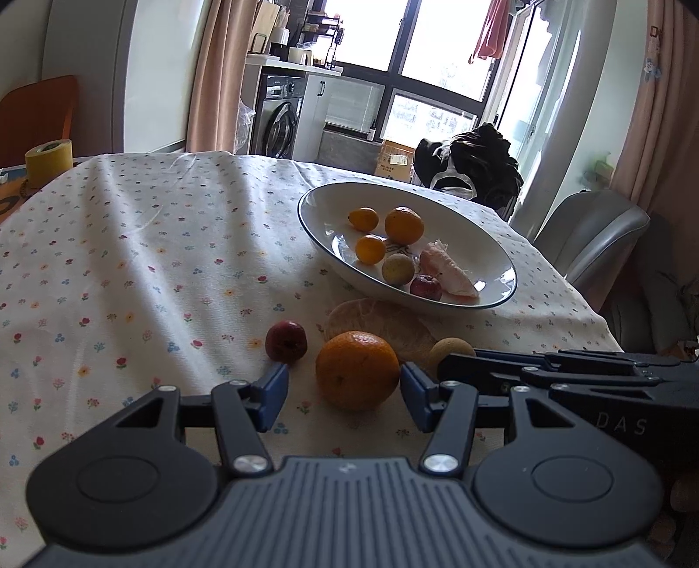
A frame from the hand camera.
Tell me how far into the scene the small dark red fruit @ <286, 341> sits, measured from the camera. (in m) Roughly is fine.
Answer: 0.18 m.
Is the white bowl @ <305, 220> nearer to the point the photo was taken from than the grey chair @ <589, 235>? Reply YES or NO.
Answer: YES.
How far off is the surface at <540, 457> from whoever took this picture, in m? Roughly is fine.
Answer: 0.05 m.
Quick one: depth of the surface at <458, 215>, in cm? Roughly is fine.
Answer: 35 cm.
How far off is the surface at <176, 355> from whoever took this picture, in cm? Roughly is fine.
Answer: 16 cm.
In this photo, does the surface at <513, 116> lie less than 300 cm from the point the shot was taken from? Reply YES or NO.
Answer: YES.
